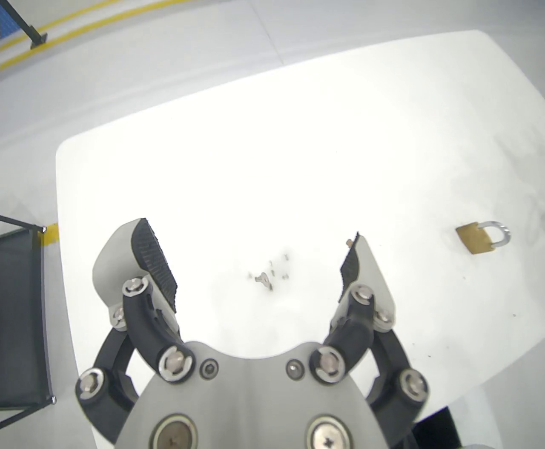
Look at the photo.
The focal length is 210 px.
Measure pixel (172, 89) to pixel (69, 412), straight line. [cm]
Answer: ~178.6 cm
Range to pixel (418, 74), in cm?
Answer: ~36.5 cm
What's the distance from my viewpoint to pixel (172, 89), in cm?
Answer: ~121.6 cm
How far is pixel (233, 228) from me, looking through this camera, in cm?
Answer: ~29.6 cm
Where along the depth axis is pixel (65, 207), counting from the camera, in cm?
Answer: ~31.0 cm
